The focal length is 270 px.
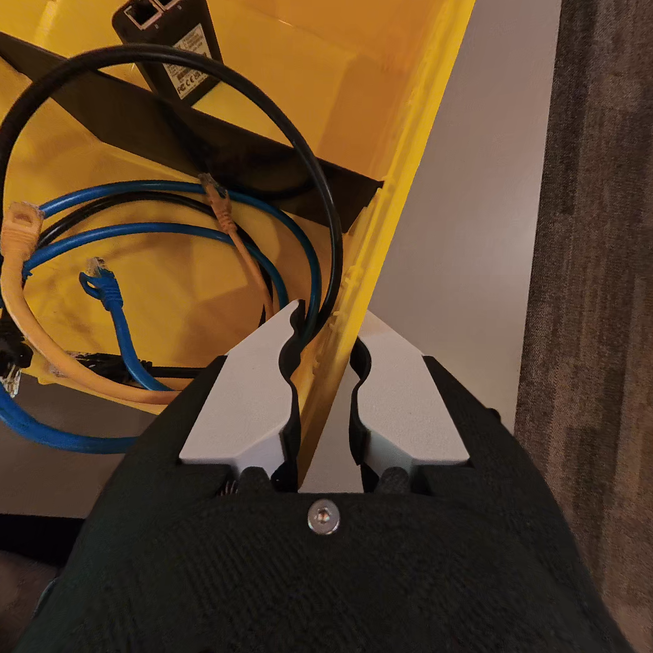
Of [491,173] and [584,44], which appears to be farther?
[584,44]

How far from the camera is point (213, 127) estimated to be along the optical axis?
0.132 meters

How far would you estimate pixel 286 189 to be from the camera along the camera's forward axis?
0.166 meters

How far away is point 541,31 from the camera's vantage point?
8.77 inches

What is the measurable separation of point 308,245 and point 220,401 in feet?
0.401

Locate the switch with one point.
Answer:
(170, 41)

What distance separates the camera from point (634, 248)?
3.111ft

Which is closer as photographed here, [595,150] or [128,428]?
[128,428]

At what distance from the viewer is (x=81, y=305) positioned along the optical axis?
190mm

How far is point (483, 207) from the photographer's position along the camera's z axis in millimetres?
218

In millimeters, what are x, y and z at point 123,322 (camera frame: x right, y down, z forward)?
(-105, -2, 142)

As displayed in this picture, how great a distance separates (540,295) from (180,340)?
1103mm

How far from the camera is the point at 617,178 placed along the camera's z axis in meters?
0.945

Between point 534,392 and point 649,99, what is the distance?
1101 mm

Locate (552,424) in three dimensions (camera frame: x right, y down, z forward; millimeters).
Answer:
(758, 329, 920)

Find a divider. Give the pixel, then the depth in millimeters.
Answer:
(219,148), 148 millimeters

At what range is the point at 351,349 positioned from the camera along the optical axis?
106 millimetres

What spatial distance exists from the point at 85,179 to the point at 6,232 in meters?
0.092

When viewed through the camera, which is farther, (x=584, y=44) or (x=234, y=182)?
(x=584, y=44)
